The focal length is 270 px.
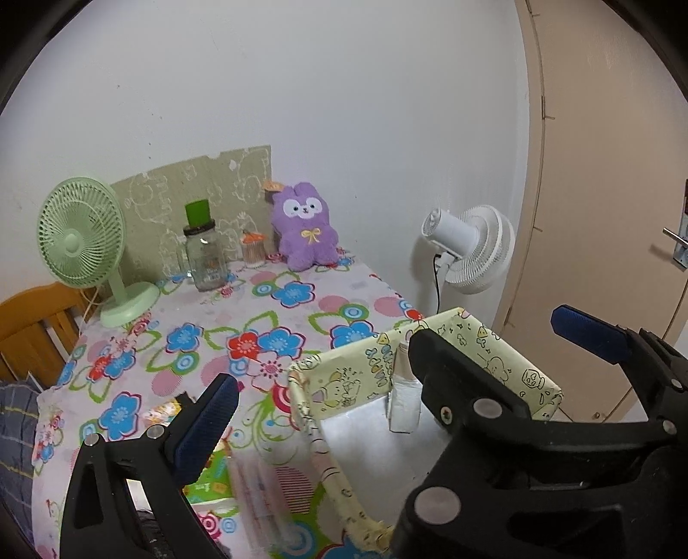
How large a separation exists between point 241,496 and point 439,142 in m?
0.941

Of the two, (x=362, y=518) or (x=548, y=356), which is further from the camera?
(x=548, y=356)

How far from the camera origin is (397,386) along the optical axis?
9.33 inches

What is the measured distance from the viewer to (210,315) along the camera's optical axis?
0.434 meters

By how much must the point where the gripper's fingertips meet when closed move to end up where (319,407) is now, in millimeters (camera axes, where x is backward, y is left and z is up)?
(-108, 26, -67)

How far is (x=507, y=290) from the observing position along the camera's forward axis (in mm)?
1147

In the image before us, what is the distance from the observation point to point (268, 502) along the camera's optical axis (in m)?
0.169

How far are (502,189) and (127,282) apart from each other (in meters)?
1.358

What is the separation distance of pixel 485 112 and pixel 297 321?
0.973 meters

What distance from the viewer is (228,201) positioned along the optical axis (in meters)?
0.565

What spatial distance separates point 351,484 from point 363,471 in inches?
0.68

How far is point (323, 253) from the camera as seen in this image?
1.877 ft

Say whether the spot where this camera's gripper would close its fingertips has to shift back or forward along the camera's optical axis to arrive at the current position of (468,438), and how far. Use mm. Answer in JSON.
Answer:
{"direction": "back", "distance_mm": 85}

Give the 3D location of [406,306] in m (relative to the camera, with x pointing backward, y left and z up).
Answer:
(-0.449, -0.103, -0.011)

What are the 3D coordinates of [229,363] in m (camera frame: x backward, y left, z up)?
(-0.336, 0.163, -0.088)

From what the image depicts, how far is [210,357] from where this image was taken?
345 millimetres

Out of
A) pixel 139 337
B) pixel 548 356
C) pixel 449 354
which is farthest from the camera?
pixel 548 356

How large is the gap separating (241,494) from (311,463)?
7.8 cm

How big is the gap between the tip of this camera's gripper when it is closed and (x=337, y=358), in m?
0.089

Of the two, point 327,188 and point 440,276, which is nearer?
point 327,188

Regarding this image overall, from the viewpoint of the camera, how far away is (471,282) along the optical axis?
2.250 feet

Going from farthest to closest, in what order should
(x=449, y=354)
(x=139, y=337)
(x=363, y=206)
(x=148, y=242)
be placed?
(x=363, y=206), (x=148, y=242), (x=139, y=337), (x=449, y=354)

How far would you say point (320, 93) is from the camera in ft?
1.668

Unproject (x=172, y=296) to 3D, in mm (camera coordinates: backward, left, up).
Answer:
(-496, 386, 10)

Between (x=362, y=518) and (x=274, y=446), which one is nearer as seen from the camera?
(x=362, y=518)

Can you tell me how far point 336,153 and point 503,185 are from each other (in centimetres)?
74.9

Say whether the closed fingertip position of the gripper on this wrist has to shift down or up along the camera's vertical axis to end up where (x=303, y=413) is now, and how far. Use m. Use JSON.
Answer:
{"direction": "down", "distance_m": 0.042}
